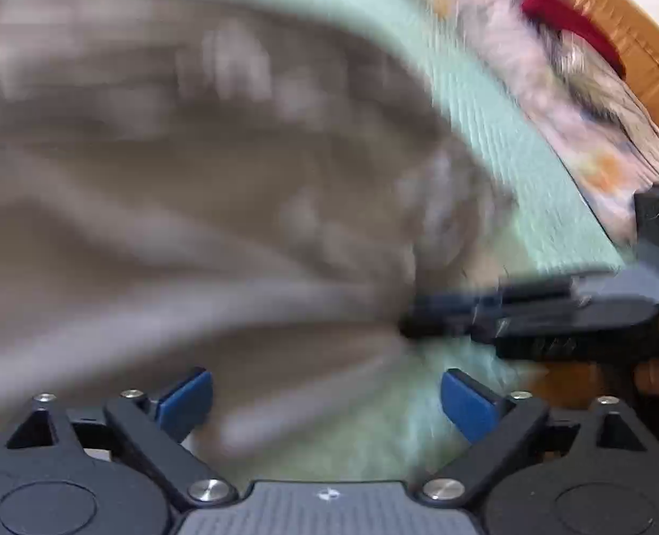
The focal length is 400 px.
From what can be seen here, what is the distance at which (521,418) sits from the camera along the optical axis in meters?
0.082

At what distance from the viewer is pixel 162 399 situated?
3.90 inches

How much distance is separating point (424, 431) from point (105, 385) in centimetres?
15.7

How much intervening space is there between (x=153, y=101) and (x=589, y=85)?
0.867 m

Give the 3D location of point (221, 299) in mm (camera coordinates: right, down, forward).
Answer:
(-48, 14, 172)

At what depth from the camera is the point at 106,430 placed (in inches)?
3.22

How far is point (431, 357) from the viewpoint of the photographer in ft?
0.740

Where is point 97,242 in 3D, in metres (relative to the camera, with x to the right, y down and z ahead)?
(-0.101, -0.011, 0.152)

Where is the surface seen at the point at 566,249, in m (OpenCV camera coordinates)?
(0.327, -0.027, 0.483)

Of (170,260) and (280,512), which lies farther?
(170,260)

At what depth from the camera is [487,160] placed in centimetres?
47.4

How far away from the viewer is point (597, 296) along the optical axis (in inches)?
6.12

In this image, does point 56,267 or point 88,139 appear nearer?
point 56,267

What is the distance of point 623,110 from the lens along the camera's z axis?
658mm

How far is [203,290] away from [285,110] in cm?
14.7

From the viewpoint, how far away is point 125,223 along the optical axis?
0.534ft

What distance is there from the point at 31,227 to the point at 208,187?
9.4 centimetres

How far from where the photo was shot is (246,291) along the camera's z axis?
18.1cm

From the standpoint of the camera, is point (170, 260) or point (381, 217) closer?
point (170, 260)

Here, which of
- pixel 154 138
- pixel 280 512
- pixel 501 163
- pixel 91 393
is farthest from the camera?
pixel 501 163

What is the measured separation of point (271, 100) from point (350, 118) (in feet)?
0.239

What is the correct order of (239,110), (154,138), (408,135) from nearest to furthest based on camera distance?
(154,138)
(239,110)
(408,135)

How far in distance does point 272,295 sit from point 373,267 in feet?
0.244
